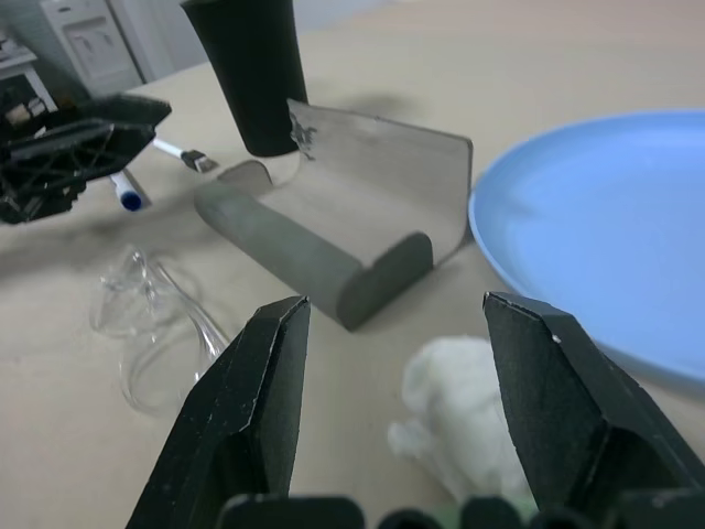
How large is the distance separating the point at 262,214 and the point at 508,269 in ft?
0.40

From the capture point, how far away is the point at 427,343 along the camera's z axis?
168 millimetres

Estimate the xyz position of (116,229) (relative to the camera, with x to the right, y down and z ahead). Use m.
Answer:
(-0.158, -0.024, 0.295)

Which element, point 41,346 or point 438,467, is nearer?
point 438,467

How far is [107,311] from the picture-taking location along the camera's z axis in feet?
0.74

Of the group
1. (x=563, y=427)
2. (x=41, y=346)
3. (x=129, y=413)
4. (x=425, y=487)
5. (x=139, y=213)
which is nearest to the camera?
(x=563, y=427)

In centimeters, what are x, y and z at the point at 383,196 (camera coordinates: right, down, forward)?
(2.2, -4.0, 25.3)

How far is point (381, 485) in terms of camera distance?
0.13m

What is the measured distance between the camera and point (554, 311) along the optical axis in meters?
0.08

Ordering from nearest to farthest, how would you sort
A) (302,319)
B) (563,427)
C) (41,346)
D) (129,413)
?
(563,427) < (302,319) < (129,413) < (41,346)

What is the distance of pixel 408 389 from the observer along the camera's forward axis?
0.15m

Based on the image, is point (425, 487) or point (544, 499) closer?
point (544, 499)

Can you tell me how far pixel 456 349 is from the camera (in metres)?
0.15

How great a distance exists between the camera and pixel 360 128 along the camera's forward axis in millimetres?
245

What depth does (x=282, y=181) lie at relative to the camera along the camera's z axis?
30.0cm

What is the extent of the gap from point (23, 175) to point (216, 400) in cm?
22.9

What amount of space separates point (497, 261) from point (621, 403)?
0.426 ft

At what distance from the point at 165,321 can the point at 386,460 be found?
0.13m

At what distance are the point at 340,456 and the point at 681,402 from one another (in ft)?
0.36

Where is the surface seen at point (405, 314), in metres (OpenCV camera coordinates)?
(0.025, 0.021, 0.184)

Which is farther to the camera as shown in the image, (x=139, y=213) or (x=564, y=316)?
(x=139, y=213)

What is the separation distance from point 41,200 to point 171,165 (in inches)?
5.14

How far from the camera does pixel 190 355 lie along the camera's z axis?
19.3cm
